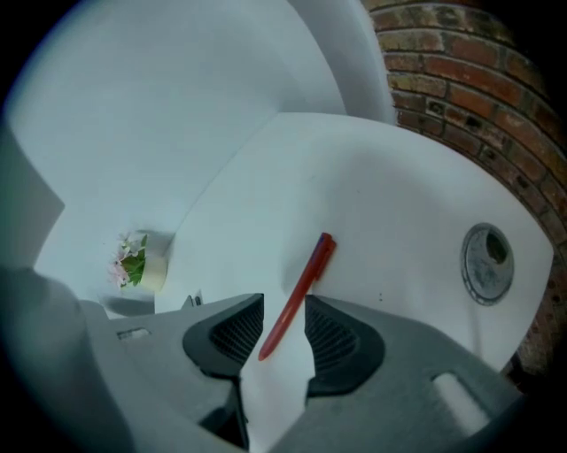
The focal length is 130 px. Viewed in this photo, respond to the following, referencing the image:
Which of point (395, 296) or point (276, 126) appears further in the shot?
point (276, 126)

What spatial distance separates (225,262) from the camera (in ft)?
0.656

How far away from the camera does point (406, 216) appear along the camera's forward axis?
0.308ft

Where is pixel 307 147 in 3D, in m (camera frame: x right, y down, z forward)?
(0.039, -0.134, 0.204)

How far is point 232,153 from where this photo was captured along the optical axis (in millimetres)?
372

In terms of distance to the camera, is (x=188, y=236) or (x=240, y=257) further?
(x=188, y=236)

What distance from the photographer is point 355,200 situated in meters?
0.127

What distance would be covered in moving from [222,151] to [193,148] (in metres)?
0.087

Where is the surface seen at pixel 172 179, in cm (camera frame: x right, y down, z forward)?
(-34.1, -14.6, 32.4)

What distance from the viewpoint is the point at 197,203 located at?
396 millimetres

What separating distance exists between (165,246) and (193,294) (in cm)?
37.4

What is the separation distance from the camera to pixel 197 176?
0.362 m

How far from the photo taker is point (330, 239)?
11.8 cm

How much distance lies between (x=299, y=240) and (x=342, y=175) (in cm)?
9.2

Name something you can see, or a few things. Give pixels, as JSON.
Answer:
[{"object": "round grommet", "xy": [486, 261]}]

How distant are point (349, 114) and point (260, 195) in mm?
368

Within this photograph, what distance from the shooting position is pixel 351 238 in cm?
11.6

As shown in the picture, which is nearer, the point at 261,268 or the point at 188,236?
the point at 261,268
